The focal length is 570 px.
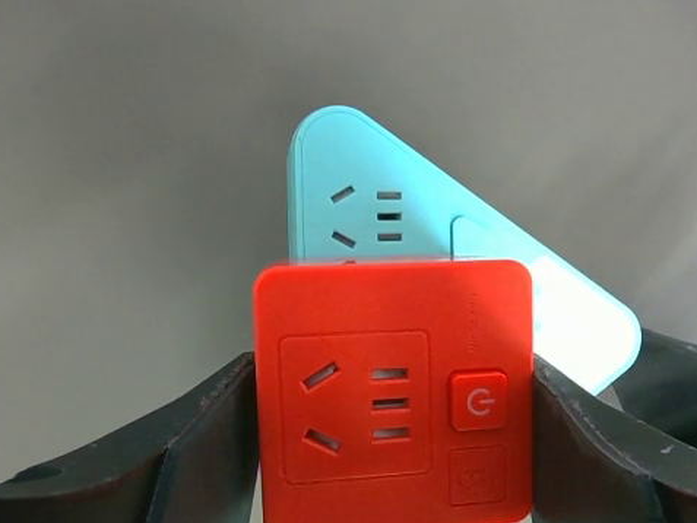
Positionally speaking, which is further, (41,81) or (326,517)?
(41,81)

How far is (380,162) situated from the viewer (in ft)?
0.543

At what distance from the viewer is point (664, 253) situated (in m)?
0.343

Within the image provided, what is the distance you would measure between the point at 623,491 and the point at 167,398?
0.193m

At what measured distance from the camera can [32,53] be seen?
19.7 cm

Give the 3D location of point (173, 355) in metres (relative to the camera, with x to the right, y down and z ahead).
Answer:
(-0.069, 0.037, 0.228)

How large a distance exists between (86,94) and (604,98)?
0.252m

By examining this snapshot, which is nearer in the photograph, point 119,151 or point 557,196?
point 119,151

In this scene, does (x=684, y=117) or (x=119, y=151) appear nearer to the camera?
(x=119, y=151)

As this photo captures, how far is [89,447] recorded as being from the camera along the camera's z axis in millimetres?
90

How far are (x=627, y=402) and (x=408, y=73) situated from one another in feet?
0.622

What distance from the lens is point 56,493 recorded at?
0.206ft

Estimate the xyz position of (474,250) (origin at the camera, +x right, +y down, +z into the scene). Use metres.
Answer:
(0.037, -0.003, 0.166)

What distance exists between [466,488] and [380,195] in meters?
0.085

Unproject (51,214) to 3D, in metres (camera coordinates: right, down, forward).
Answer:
(-0.102, -0.016, 0.205)

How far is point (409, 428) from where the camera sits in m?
0.117

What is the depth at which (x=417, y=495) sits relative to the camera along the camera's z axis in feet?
0.385

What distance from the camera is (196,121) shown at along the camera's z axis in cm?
22.1

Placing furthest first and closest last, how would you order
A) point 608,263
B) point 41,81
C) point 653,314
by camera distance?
point 653,314, point 608,263, point 41,81

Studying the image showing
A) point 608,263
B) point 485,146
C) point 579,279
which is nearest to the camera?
point 579,279

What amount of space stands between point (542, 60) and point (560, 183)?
6.3 centimetres

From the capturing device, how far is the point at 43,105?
200 millimetres
